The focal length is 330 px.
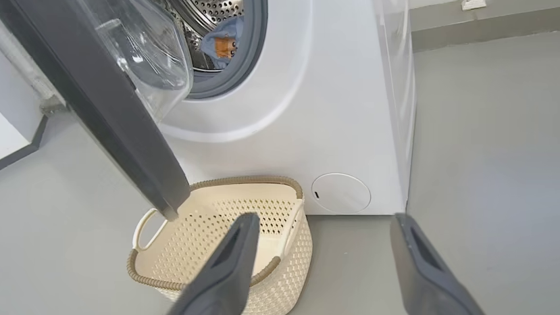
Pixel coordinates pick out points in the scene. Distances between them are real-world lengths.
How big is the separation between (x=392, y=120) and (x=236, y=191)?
0.983 ft

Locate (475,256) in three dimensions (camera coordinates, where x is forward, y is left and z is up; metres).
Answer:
(0.435, -0.274, -0.139)

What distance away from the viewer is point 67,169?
47.85 inches

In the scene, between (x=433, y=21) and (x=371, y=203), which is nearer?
(x=371, y=203)

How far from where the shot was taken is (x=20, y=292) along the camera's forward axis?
76.8cm

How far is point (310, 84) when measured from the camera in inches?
17.03

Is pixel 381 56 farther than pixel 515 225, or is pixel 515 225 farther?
pixel 515 225

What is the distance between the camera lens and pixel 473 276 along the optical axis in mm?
414

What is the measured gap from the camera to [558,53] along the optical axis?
2.456 ft

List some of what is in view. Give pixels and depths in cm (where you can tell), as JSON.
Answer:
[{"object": "machine", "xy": [320, 96], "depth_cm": 43.8}, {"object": "door", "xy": [84, 61]}, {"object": "cream basket", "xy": [287, 251], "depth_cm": 42.1}]

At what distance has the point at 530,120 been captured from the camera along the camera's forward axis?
60.3 centimetres

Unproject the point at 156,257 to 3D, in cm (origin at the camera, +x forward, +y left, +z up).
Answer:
(56.3, 20.2, -16.6)

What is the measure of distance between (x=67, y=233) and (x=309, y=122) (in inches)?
29.73

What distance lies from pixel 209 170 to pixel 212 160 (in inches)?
1.17

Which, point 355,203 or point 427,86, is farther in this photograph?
point 427,86

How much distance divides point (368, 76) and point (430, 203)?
0.887ft

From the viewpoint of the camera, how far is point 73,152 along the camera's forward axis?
1322mm

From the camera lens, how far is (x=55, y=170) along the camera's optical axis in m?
1.244
